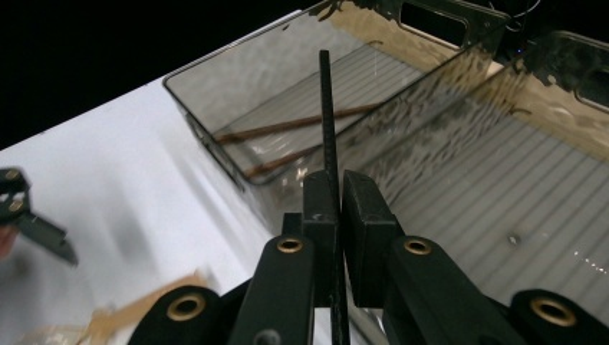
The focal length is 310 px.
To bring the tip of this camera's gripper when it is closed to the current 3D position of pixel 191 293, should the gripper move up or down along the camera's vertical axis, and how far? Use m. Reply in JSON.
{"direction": "down", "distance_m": 0.016}

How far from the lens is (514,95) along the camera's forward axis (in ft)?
0.902

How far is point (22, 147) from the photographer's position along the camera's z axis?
0.351 m

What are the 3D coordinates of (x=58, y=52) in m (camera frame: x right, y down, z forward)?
(-0.304, -0.148, 0.383)

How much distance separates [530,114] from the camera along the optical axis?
28.4 centimetres

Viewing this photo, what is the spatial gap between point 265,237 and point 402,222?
10.6 cm

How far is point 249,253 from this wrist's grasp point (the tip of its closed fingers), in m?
0.145

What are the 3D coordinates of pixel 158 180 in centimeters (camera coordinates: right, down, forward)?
(-13.8, 0.7, 29.5)

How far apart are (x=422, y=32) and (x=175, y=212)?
312 mm

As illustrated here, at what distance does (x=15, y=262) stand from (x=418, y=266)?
0.335 metres

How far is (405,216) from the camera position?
0.239 m

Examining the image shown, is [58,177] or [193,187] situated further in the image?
[58,177]

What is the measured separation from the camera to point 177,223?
263 mm

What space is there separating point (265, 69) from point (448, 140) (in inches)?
7.49

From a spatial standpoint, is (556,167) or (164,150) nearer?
(556,167)

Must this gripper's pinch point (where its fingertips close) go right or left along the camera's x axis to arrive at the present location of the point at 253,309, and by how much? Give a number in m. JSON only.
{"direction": "left", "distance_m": 0.017}

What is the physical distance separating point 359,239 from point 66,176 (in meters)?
0.349

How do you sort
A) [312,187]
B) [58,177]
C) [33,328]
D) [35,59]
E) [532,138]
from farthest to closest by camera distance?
[35,59] > [58,177] > [532,138] > [33,328] > [312,187]

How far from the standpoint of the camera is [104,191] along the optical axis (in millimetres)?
296

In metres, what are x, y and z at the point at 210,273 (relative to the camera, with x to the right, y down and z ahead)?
(-0.070, 0.075, 0.231)

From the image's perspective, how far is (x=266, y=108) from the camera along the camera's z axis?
0.338 metres

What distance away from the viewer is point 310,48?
13.50 inches

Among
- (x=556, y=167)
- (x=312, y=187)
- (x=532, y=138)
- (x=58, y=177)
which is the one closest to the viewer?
(x=312, y=187)

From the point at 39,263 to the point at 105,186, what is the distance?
81 mm

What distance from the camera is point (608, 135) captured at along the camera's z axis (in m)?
0.246

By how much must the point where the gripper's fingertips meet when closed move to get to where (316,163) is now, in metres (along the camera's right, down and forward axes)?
(-0.001, -0.012, 0.086)
